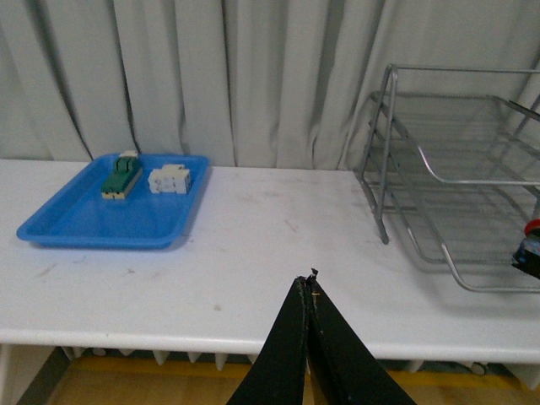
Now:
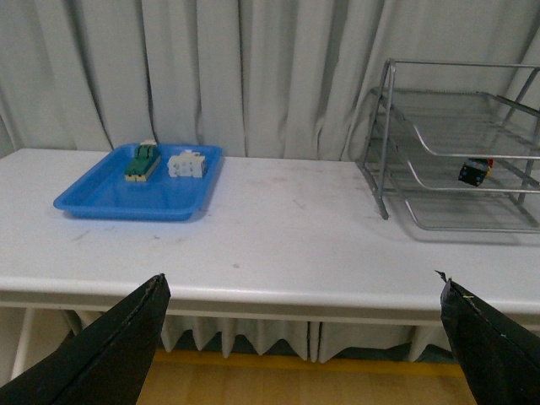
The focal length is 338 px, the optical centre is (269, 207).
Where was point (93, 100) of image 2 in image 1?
[66, 108]
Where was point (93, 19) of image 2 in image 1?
[59, 20]
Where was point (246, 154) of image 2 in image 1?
[236, 164]
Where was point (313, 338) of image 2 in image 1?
hidden
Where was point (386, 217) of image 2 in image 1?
[386, 241]
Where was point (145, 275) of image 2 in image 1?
[115, 321]
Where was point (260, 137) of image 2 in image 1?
[250, 146]
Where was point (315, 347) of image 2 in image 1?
hidden
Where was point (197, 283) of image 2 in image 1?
[173, 331]
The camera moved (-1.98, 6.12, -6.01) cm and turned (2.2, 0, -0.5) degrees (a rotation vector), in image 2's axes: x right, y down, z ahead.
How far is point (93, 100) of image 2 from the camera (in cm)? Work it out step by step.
Match in image 1: (66, 108)
Lens distortion: small
Corrected for the turn = (66, 108) rotated by (-2.2, 0, 0.5) degrees = (69, 120)
Parallax in x = 69 − 93 = -24 px
Pixels from centre = 69 − 269 = -200 px
Depth = (focal length × move right − pixels from centre × move ahead) / parallax = (338 × (-1.98) − (-200) × (-6.01)) / (-24) = (-669.24 − 1202) / (-24) = -1871.24 / (-24) = 78.0 cm
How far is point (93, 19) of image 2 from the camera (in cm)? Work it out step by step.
Match in image 1: (59, 20)
Lens distortion: small
Corrected for the turn = (59, 20) rotated by (-2.2, 0, 0.5) degrees = (65, 35)
Parallax in x = 65 − 93 = -28 px
Pixels from centre = 65 − 269 = -204 px
Depth = (focal length × move right − pixels from centre × move ahead) / parallax = (338 × (-1.98) − (-204) × (-6.01)) / (-28) = (-669.24 − 1226.04) / (-28) = -1895.28 / (-28) = 67.7 cm
